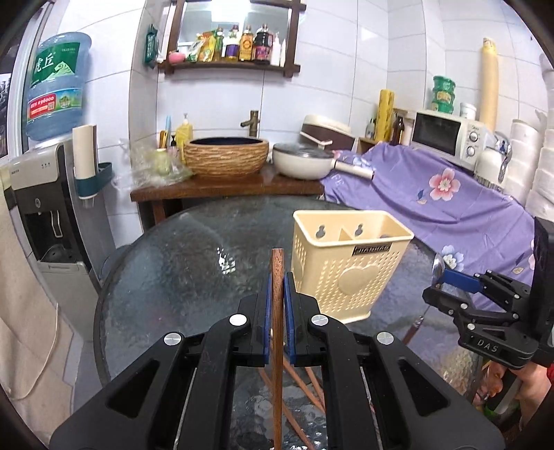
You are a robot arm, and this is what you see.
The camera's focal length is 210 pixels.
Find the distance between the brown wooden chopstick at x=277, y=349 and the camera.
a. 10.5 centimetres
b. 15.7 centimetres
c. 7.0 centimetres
a
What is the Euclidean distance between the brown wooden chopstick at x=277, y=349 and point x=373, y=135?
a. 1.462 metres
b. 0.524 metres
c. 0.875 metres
a
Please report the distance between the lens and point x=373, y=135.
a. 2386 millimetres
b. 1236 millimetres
b
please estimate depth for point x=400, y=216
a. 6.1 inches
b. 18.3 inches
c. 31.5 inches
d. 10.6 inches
c
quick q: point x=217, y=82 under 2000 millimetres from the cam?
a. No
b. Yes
b
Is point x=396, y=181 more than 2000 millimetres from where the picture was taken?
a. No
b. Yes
a
